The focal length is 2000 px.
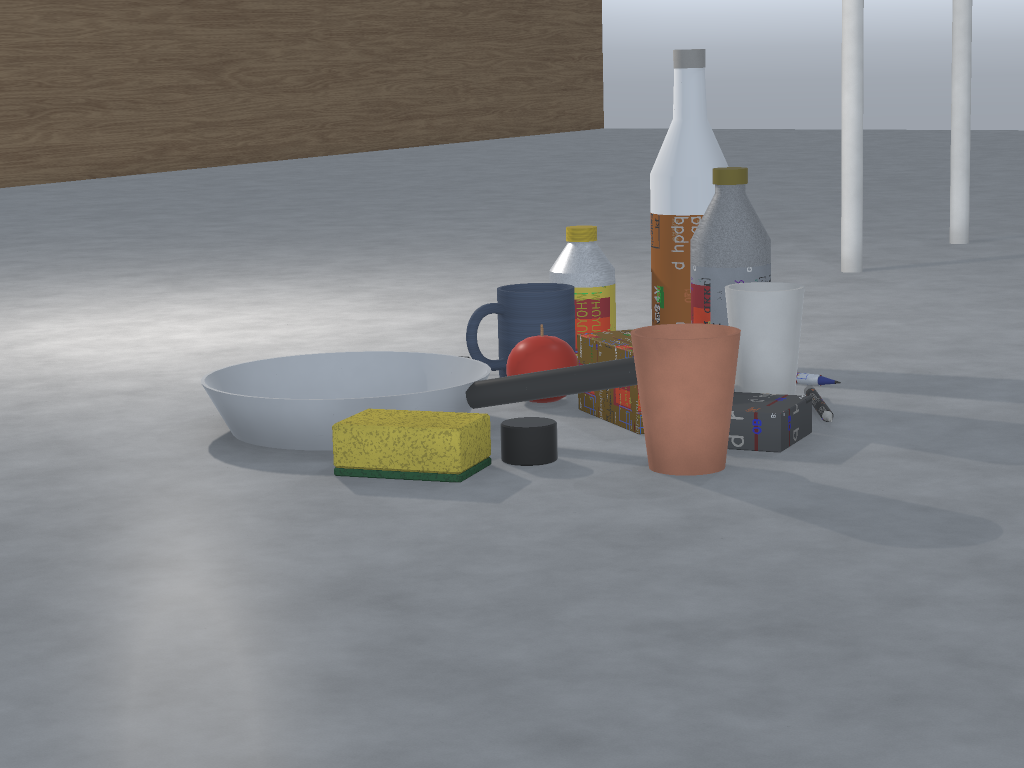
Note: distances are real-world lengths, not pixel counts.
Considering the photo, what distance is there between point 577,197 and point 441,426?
8.371ft

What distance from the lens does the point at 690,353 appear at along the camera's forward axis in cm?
142.2

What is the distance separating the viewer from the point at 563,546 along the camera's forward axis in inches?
49.46

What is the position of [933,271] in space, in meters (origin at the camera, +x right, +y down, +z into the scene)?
(0.553, -0.147, 2.618)

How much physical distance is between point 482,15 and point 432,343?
425.6 cm

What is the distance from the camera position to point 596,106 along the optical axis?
6817mm

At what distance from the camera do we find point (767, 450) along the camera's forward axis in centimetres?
152.2

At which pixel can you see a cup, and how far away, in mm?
(686, 394), 1431 mm

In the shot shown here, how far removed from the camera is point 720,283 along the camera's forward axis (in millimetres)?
1686

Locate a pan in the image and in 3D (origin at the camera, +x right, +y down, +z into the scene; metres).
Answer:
(377, 380), at (-0.119, -0.003, 1.760)

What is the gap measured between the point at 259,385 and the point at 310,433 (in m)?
0.179

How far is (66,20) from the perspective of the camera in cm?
478.8

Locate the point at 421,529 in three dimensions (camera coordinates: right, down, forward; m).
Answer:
(-0.059, 0.095, 1.309)

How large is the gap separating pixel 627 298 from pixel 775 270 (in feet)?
1.075

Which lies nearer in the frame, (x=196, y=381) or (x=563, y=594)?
(x=563, y=594)

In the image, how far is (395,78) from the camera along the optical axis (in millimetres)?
5875

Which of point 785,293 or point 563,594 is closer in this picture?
point 563,594

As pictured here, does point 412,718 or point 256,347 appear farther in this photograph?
point 256,347

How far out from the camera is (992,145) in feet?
17.468
